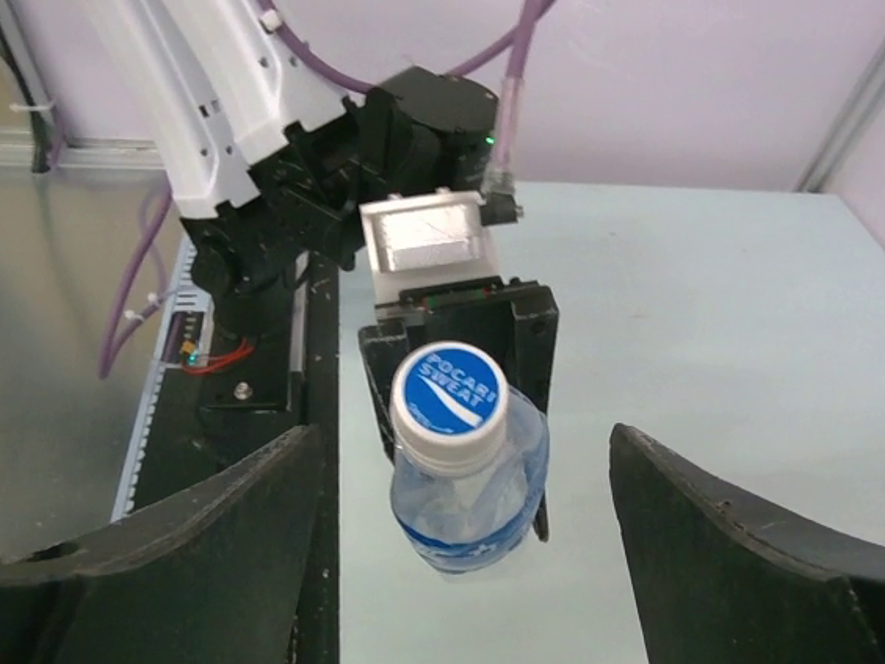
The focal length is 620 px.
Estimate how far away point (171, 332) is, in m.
0.557
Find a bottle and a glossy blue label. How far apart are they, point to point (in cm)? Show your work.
Bottle: at (470, 472), depth ≈ 16.2 cm
Glossy blue label: at (453, 393), depth ≈ 15.0 cm
Offset in the image plane ≈ 2.2 cm
Depth offset = 16.2 − 15.0 = 1.2 cm
Straight-line distance = √(offset in the image plane² + depth offset²) = √(2.2² + 1.2²) = 2.5 cm
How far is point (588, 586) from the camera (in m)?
0.455
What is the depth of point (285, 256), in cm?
48.2
